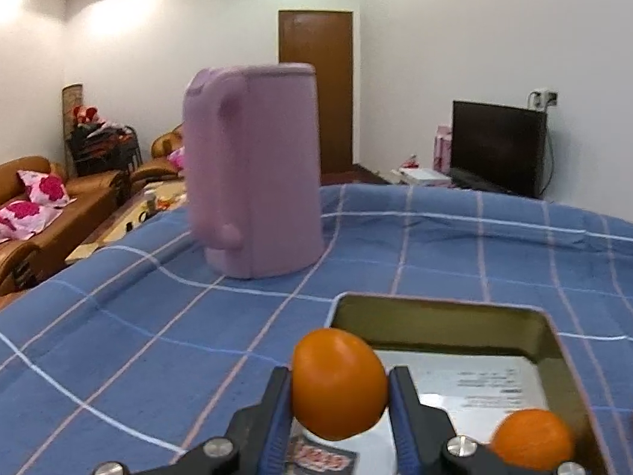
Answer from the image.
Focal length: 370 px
**Question:** From the camera's view, to catch the tall pink jug before it topples sideways into the black TV, put the support on its right or left side?
**Answer:** right

**Question:** If the centre marker had to be moved to sit on the black TV, should the marker go left or right?
**Answer:** right

**Question:** Suppose a depth sensor's output is colored so far things are bright and near things are dark. Which of the black TV or the big orange at (339,382) shows up brighter?
**Answer:** the black TV

**Question:** If you cropped rows off the bottom of the photo one at a time, which of the black TV or the big orange at (339,382) would disappear first?
**Answer:** the big orange

**Question:** Is a small cleared corner of the counter enough for the big orange at (339,382) if it's enough for the tall pink jug?
**Answer:** yes

**Question:** Which fits the blank to make this true, closer to or farther from: 'the big orange at (339,382) is ___ the camera than the black TV'?
**Answer:** closer to

